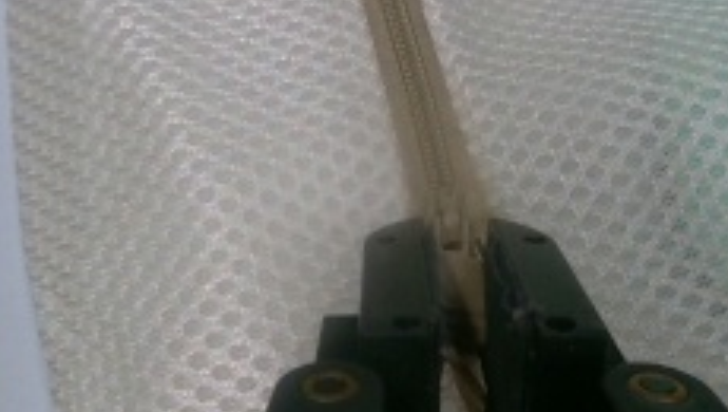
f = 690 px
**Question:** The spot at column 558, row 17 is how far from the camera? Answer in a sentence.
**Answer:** In this image, the depth of the spot at column 558, row 17 is roughly 145 mm.

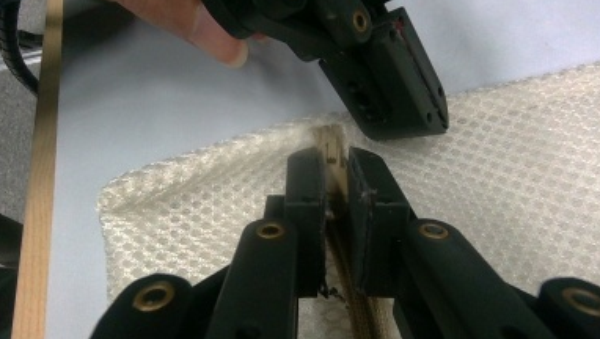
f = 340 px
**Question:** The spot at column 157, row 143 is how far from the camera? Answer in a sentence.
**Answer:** In this image, the depth of the spot at column 157, row 143 is roughly 133 mm.

